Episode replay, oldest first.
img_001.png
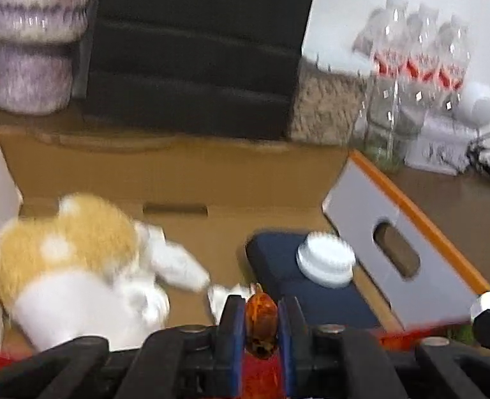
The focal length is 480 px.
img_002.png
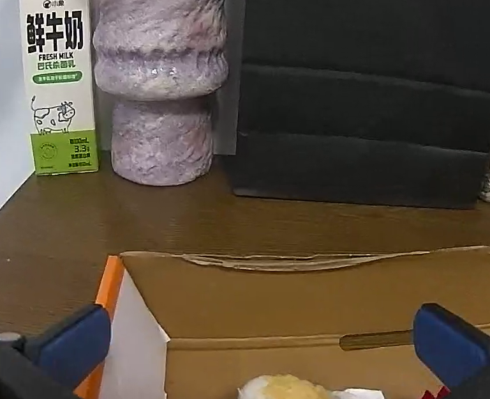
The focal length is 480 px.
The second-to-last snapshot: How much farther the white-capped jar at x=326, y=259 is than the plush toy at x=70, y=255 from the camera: 60 mm.
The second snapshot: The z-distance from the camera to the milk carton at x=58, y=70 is 439 mm.
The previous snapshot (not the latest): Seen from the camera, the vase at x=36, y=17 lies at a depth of 485 mm.
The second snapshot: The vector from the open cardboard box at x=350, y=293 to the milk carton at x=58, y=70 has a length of 350 mm.
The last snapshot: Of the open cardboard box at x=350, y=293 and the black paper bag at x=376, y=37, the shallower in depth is the open cardboard box.
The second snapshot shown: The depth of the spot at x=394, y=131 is 434 mm.
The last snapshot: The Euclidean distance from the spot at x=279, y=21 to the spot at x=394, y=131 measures 149 mm.
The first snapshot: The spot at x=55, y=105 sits 569 mm from the camera.
